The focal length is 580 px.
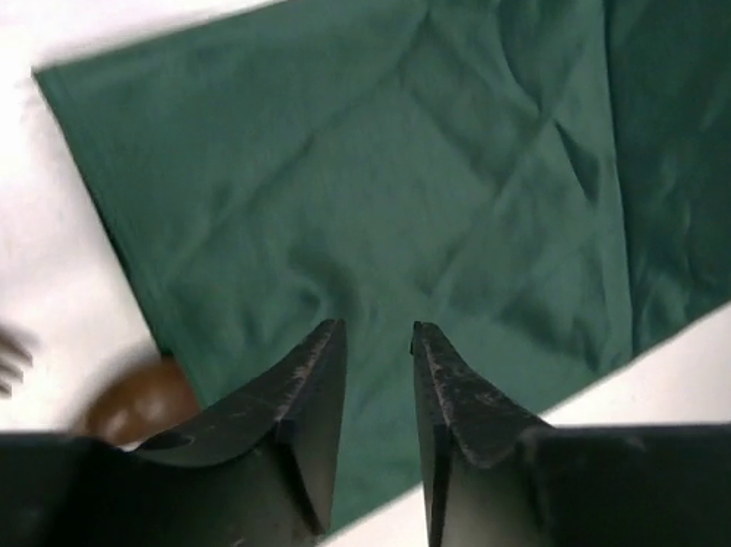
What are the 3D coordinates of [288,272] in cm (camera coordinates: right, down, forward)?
(-3.2, -0.1, 24.3)

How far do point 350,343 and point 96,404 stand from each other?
0.105m

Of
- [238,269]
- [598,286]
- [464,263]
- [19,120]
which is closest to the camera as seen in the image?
[19,120]

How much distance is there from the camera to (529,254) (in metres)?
0.289

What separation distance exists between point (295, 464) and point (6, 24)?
17.6 centimetres

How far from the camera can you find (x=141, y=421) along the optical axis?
0.220 metres

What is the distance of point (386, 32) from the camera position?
0.227 metres

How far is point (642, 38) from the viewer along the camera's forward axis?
0.915 ft

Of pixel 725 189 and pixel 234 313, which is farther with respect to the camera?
pixel 725 189

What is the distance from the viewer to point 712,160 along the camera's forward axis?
325 millimetres

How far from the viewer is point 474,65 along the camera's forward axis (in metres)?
0.246

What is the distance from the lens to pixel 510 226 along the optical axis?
27.9 centimetres

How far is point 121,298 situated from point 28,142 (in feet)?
0.203

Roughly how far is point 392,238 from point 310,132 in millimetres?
59

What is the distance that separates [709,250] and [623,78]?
0.137m

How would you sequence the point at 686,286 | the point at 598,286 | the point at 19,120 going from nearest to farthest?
the point at 19,120, the point at 598,286, the point at 686,286

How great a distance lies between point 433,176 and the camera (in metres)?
0.256

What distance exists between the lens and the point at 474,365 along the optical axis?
297 mm

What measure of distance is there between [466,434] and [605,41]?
0.259 meters

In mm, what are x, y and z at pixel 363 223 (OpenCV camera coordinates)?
(-1, -22, 250)

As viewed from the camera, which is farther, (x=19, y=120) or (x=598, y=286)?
(x=598, y=286)

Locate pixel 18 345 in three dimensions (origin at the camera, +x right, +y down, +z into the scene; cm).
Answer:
(-12.4, 2.6, 21.2)

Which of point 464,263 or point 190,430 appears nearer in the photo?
point 190,430
